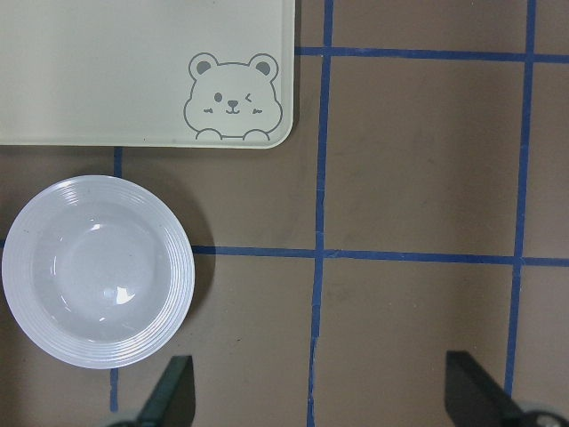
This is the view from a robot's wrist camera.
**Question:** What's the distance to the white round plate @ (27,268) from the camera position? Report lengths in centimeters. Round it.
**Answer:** It's roughly 48 centimeters from the lens.

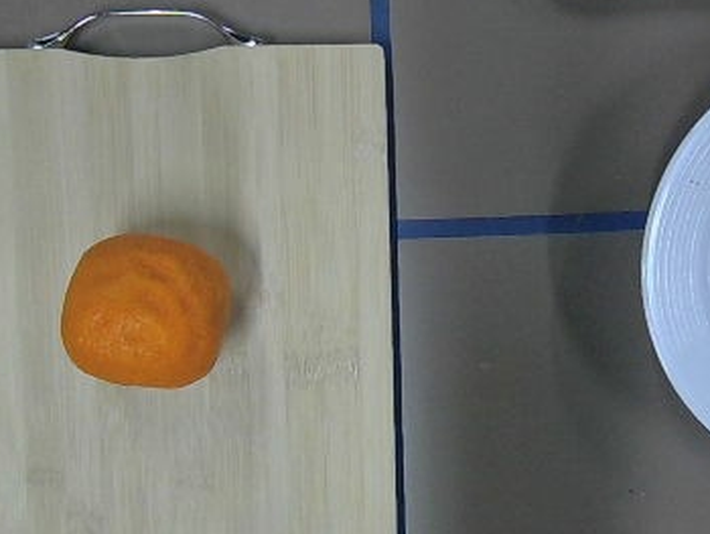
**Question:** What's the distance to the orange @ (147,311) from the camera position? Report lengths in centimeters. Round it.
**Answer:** It's roughly 44 centimeters from the lens.

